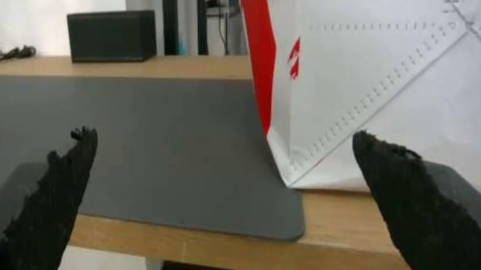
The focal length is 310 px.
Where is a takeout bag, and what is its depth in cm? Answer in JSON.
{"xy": [372, 9], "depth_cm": 20.7}
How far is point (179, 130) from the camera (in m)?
0.39
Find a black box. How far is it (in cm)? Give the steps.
Location: (121, 34)
Edge pixels: (69, 38), (155, 34)
Size in the image = √((155 − 69)² + (38 − 34)²) = 86 px
Actual size ≈ 22.3 cm
Depth = focal length × actual size ÷ size in the image = 310 × 22.3 ÷ 86 = 80.4 cm
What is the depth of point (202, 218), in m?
0.23
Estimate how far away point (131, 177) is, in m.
0.29
